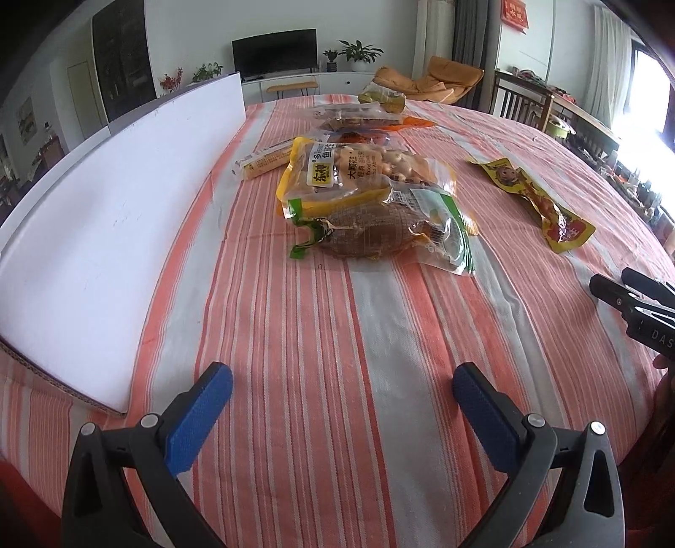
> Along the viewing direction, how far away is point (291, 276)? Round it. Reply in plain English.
I'd say 15cm.
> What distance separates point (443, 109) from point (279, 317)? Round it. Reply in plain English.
Around 60cm.
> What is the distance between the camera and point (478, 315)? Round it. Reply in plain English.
Looks like 13cm.
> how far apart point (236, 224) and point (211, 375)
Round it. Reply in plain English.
Around 13cm, point to point.
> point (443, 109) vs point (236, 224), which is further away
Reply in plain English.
Looks like point (443, 109).
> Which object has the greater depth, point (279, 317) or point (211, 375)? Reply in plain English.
Looks like point (279, 317).
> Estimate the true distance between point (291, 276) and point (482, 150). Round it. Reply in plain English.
It's about 34cm.
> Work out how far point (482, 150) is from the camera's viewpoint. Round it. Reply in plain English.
Point (482, 150) sits about 30cm away.
